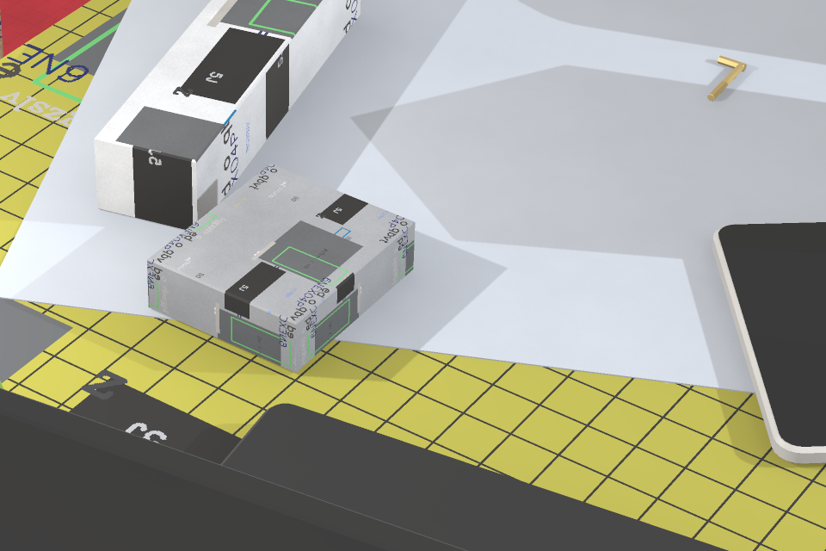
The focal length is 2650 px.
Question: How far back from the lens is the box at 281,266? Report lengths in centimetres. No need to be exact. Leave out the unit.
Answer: 104

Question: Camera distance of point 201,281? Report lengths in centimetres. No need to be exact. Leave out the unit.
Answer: 103

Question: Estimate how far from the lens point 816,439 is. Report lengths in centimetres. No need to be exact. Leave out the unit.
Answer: 99

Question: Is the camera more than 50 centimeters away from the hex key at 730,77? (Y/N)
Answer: Y

